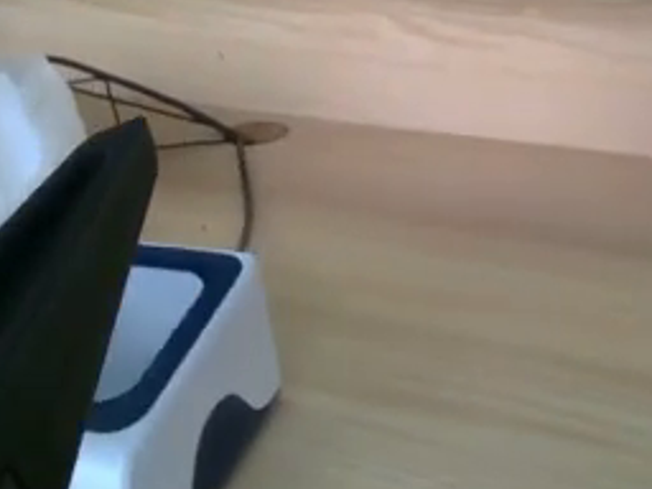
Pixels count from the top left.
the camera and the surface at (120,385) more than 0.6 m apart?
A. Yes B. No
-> B. No
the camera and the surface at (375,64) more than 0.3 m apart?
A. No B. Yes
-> B. Yes
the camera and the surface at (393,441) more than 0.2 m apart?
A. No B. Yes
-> B. Yes
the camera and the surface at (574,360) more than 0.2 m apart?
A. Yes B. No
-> A. Yes
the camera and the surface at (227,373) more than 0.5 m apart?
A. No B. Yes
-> A. No
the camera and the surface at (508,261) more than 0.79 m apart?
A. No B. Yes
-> A. No
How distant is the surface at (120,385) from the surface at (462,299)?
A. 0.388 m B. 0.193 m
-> B. 0.193 m
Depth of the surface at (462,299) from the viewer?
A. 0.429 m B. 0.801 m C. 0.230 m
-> A. 0.429 m
